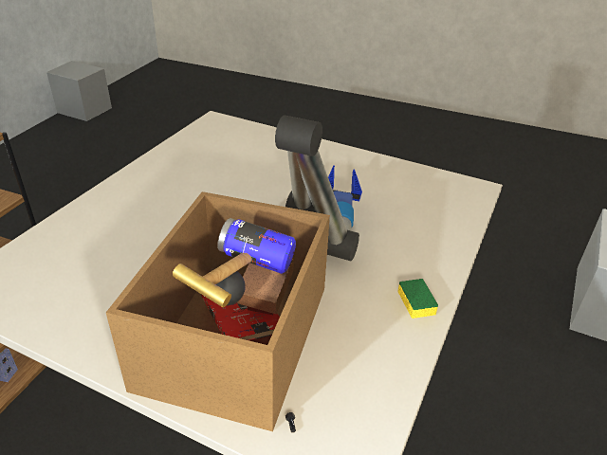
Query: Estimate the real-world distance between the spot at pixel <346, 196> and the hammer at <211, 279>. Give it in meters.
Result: 0.61 m or so.
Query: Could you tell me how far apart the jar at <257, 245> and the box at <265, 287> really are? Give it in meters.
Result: 0.09 m
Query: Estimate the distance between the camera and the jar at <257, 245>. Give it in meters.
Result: About 1.09 m.
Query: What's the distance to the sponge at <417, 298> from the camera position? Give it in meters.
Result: 1.26 m from the camera.
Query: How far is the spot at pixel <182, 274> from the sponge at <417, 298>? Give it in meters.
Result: Looks like 0.56 m.
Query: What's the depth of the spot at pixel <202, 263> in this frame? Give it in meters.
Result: It's 1.30 m away.
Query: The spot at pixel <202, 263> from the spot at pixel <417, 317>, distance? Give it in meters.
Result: 0.52 m
